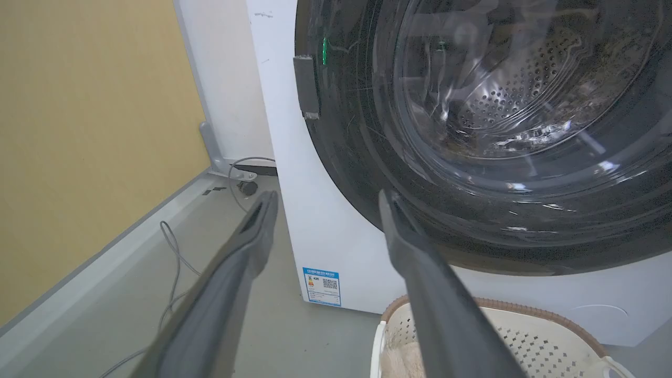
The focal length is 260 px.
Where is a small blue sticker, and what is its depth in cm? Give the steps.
Position in the image: (323, 282)
Endpoints: (305, 284), (340, 289)
Apparent span = √((340 - 305)² + (289 - 284)²) = 35 px
True span ≈ 6.8 cm
Depth = focal length × true span / apparent span = 260 × 6.8 / 35 = 50.5 cm
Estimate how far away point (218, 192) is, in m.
1.02
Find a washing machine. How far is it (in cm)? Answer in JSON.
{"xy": [484, 105], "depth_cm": 30.2}
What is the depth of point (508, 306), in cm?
38.3
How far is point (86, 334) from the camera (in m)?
0.54
